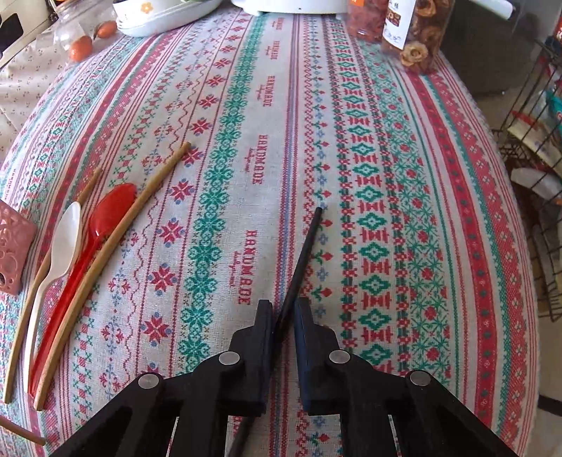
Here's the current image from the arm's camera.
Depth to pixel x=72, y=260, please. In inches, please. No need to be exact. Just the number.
5
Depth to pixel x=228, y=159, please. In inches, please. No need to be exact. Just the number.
6
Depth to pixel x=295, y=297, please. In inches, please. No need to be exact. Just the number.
5
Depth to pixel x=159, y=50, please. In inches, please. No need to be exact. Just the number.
9
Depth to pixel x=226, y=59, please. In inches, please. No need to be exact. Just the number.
8
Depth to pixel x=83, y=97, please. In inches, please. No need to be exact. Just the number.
8
